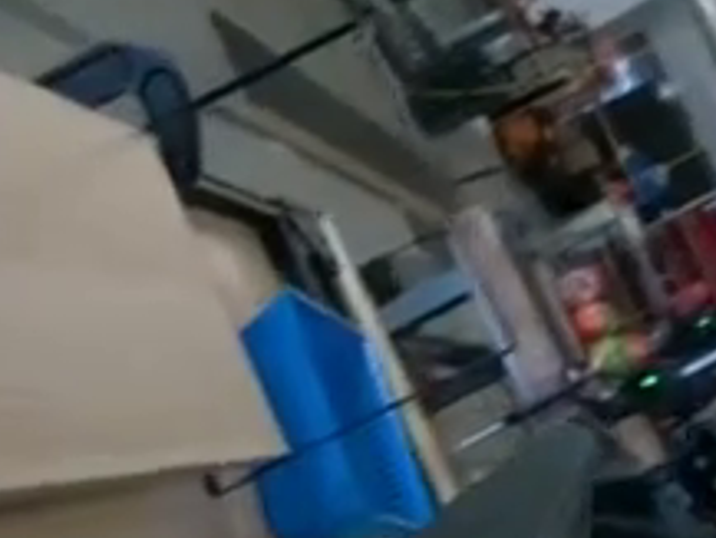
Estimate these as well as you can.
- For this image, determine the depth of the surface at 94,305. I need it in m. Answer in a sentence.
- From the lens, the surface at 94,305 is about 0.513m away.
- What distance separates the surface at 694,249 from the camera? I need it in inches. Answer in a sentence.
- From where the picture was taken, the surface at 694,249 is about 164.0in away.
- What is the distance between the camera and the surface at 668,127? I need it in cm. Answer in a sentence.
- The estimated depth of the surface at 668,127 from the camera is 430.7cm.
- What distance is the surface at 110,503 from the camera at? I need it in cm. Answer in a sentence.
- The surface at 110,503 is at a depth of 52.4cm.
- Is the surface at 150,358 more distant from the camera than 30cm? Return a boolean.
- true
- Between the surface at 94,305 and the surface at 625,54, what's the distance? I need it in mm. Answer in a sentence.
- The surface at 94,305 and the surface at 625,54 are 4210mm apart.
